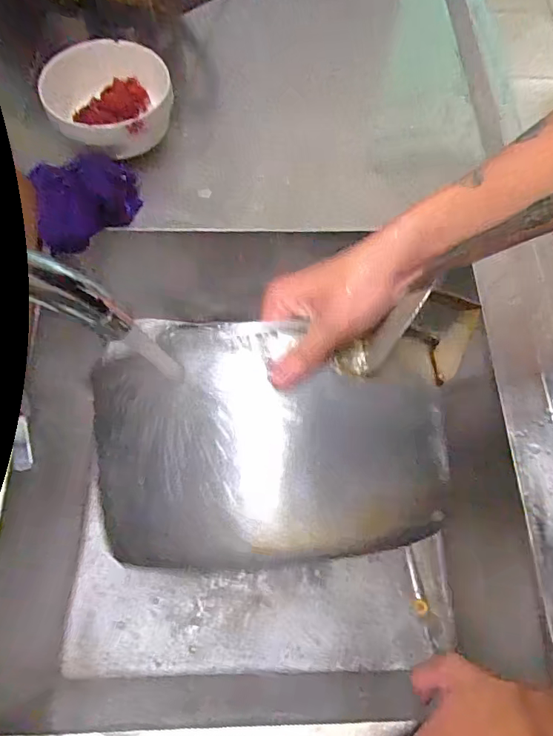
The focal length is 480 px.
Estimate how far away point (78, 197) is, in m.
0.54
